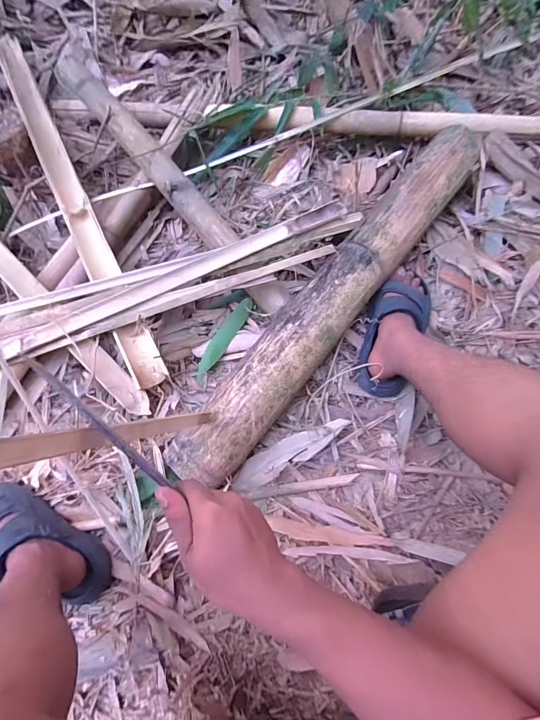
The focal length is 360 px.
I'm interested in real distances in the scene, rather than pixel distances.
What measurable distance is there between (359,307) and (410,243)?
0.167 meters

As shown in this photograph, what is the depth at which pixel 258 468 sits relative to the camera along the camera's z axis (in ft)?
2.100

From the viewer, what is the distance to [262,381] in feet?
1.971

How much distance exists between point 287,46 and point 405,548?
4.171ft

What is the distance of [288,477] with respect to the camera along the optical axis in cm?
62.1

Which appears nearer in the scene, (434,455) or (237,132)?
(434,455)

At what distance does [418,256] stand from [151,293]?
0.558m

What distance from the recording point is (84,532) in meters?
0.613

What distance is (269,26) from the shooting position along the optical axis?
1068mm

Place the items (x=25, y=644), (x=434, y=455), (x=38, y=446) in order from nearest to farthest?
(x=38, y=446) → (x=25, y=644) → (x=434, y=455)

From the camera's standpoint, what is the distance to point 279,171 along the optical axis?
0.864 metres

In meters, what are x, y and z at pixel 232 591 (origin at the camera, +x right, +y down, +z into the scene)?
(-0.031, 0.190, 0.296)

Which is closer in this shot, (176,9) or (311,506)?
(311,506)

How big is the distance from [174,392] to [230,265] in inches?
10.93

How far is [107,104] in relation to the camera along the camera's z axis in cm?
76.5

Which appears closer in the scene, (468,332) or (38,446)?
(38,446)

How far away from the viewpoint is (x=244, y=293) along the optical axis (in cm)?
81.6

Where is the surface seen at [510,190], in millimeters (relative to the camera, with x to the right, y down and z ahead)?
(489, -344, 733)

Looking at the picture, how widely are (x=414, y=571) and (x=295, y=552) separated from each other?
0.175 metres

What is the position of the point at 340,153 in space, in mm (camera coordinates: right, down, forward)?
(172, -502, 876)

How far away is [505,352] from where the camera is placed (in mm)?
645

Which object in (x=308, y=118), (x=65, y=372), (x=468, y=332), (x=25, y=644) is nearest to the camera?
(x=25, y=644)

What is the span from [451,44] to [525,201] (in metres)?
0.589
